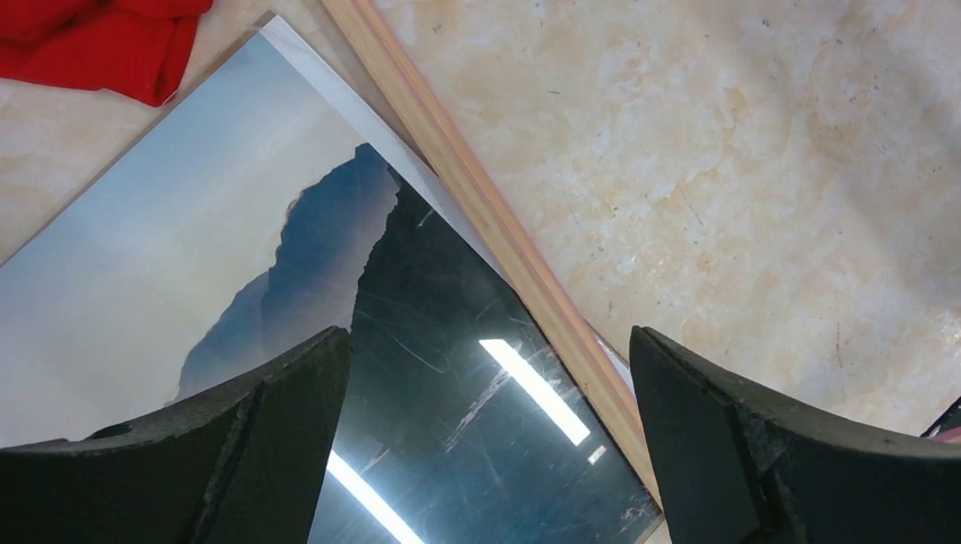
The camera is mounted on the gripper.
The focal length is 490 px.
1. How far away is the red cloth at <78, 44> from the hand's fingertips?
27.9 cm
